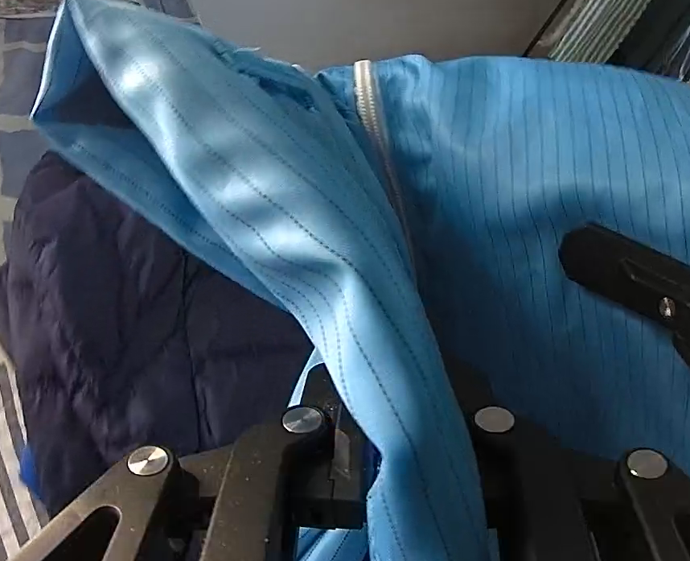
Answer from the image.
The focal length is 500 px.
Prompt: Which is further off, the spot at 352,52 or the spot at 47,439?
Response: As for the spot at 352,52 and the spot at 47,439, the farther away is the spot at 352,52.

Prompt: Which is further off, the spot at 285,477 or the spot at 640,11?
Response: As for the spot at 285,477 and the spot at 640,11, the farther away is the spot at 640,11.

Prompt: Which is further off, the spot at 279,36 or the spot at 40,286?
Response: As for the spot at 279,36 and the spot at 40,286, the farther away is the spot at 279,36.

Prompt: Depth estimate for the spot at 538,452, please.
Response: The spot at 538,452 is at a depth of 7.4 cm.

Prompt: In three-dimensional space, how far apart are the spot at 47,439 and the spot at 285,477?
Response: Measured in 3D, the distance from the spot at 47,439 to the spot at 285,477 is 18.3 cm.

